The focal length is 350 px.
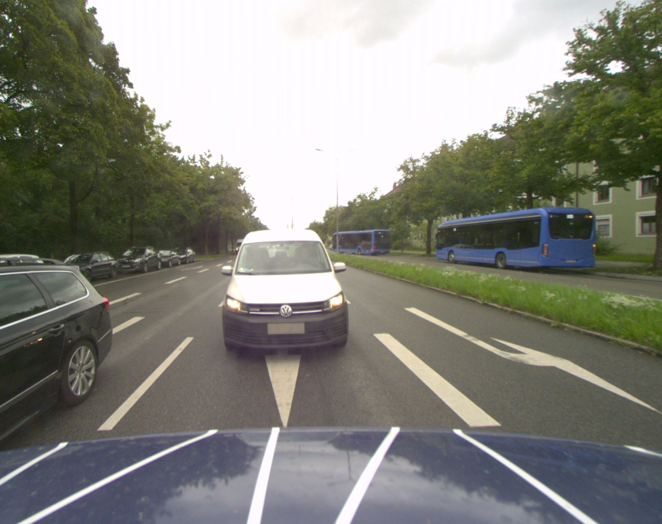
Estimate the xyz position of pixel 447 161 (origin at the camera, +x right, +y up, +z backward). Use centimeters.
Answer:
(901, 818, -3025)

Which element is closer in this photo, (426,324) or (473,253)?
(426,324)

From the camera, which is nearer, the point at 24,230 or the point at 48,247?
the point at 24,230

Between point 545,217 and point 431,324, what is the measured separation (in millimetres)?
14789

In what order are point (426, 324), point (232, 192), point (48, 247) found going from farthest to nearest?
point (232, 192) → point (48, 247) → point (426, 324)

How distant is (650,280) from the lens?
17.2 metres

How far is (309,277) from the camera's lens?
18.1ft

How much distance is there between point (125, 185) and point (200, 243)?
4017 centimetres

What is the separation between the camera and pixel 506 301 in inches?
315

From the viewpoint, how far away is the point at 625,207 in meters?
32.7

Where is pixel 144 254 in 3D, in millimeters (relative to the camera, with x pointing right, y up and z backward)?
(-13129, 457, -22902)

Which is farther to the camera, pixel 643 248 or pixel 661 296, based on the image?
pixel 643 248

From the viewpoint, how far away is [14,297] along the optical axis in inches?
105

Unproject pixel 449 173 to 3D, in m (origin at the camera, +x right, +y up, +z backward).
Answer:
(10.44, 8.16, -34.37)

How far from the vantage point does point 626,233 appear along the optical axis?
32.8 m

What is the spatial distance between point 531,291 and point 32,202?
3383 cm

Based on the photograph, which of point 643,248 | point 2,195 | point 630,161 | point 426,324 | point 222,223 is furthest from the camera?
point 222,223

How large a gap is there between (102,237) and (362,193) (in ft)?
153

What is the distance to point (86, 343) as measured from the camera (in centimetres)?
340

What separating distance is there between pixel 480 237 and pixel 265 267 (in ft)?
78.8

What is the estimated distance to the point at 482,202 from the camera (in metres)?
31.7

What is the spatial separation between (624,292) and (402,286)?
655 centimetres

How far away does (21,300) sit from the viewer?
2710 mm
